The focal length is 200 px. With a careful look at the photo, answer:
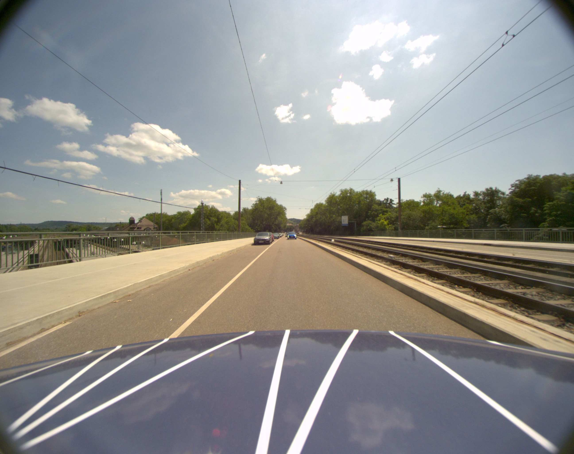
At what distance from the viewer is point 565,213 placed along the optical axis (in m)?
31.7

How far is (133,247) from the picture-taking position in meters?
11.2

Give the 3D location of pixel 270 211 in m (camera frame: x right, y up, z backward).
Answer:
(-6.77, 7.16, -79.51)

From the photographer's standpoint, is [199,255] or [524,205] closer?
[199,255]

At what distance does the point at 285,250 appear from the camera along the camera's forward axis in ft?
53.8

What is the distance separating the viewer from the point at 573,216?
96.7ft

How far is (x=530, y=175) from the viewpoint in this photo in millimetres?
42653

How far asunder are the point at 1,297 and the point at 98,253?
16.4 feet

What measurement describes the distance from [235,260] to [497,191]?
67707mm

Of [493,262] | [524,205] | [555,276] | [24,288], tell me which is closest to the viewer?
[24,288]

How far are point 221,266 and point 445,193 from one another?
203ft

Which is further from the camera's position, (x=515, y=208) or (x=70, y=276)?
(x=515, y=208)

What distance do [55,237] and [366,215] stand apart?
65749 mm

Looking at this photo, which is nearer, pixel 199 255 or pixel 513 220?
pixel 199 255

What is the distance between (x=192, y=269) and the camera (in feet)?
27.4

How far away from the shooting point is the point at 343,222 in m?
63.6

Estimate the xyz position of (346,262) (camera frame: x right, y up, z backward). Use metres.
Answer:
(2.61, -1.47, -8.94)

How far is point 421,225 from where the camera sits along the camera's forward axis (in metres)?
42.8

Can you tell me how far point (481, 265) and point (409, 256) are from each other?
9.56 feet

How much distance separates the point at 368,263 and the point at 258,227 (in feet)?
229

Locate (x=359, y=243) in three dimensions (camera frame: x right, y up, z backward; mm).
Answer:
(7032, -1407, -19788)

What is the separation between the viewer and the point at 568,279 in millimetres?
5845

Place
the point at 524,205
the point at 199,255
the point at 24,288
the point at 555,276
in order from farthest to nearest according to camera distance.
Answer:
1. the point at 524,205
2. the point at 199,255
3. the point at 555,276
4. the point at 24,288
